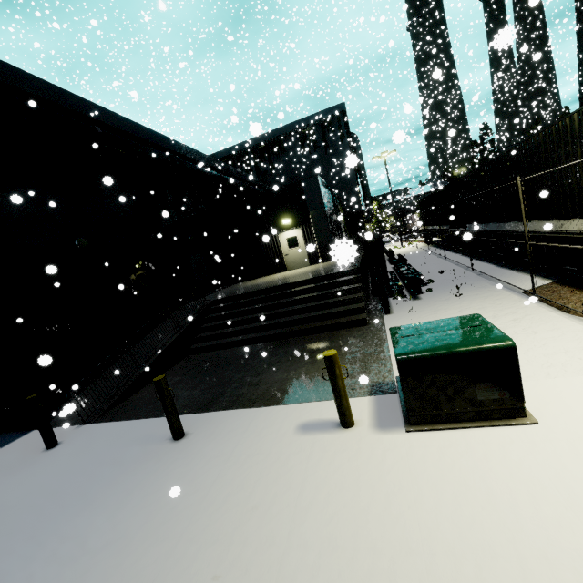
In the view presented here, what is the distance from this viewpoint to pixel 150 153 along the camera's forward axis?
13.9 metres

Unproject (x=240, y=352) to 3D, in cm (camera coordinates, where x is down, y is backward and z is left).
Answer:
(197, -948, 164)

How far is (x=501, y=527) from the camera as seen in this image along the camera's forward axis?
2482mm

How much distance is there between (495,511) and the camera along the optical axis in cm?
263

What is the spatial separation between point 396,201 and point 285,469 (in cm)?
7501

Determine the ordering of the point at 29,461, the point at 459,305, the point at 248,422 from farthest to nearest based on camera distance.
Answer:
the point at 459,305
the point at 29,461
the point at 248,422

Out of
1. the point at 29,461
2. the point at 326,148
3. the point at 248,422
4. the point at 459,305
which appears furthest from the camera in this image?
the point at 326,148

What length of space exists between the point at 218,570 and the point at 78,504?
278 centimetres

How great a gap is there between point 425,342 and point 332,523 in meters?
2.41

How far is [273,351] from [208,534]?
5660mm

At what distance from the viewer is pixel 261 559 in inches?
107

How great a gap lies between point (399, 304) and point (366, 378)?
249 inches

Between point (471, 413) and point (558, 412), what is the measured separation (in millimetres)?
984

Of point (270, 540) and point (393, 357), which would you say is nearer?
point (270, 540)

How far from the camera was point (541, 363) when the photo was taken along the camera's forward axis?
4.90m

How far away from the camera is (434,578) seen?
2.26 metres

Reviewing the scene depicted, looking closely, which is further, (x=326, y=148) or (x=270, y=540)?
(x=326, y=148)

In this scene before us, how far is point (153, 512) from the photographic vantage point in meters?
3.64

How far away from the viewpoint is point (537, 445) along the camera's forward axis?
125 inches

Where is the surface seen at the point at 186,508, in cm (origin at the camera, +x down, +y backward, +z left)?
(266, -357, 129)

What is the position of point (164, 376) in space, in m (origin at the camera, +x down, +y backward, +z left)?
(1.48, -5.06, 2.21)

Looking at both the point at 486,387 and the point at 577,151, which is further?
the point at 577,151

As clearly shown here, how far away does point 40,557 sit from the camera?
135 inches
